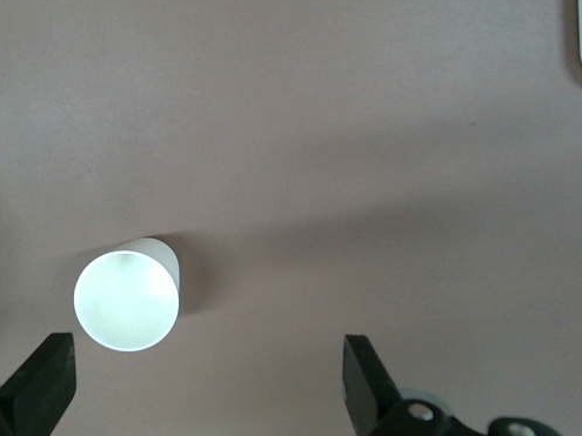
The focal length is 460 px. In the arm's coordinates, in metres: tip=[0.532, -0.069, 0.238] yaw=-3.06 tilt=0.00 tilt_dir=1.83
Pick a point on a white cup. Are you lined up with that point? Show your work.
White cup: pixel (128, 288)
Where the gripper would land: (226, 231)
Error right in the image ~ -0.090 m
Error up in the image ~ -0.050 m
Image right, in the arm's axes = (cos(yaw), sin(yaw)) = (cos(-3.06), sin(-3.06)) = (-0.997, -0.082)
Image up, in the arm's axes = (-sin(yaw), cos(yaw)) = (0.082, -0.997)
Move = error right * image right + error up * image up = -0.090 * (-0.997, -0.082) + (-0.050) * (0.082, -0.997) = (0.086, 0.057) m
Goal = tip + move = (0.532, -0.069) + (0.086, 0.057) = (0.618, -0.012) m
Distance to move = sqrt(0.086**2 + 0.057**2) = 0.103 m
Lined up (within 0.02 m)? 0.103 >= 0.02, so no
